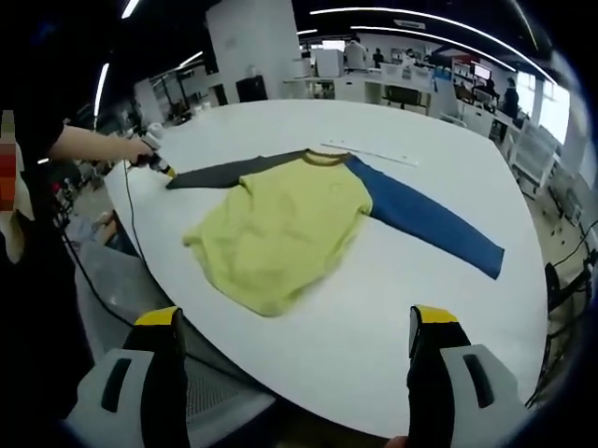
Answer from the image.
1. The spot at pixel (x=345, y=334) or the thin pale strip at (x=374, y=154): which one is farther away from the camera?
the thin pale strip at (x=374, y=154)
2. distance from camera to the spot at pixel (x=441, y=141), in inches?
21.5 in
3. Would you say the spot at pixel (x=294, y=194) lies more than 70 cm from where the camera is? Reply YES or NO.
NO
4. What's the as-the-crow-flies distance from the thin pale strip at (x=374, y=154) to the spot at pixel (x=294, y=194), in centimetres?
27.6 cm
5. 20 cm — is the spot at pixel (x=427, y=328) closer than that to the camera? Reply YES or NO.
YES
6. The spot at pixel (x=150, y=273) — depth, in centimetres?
33.6 cm
